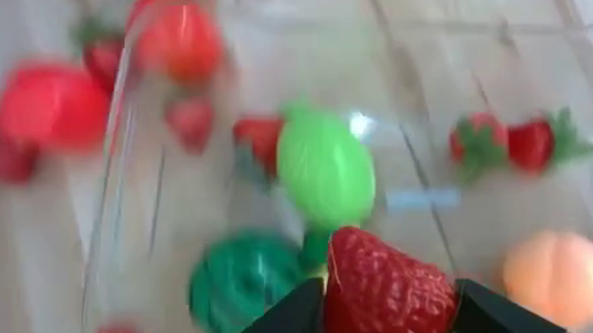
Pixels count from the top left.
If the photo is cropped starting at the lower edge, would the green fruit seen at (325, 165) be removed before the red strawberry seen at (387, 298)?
no
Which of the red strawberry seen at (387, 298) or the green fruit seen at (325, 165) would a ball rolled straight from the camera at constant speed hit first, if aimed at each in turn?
the red strawberry
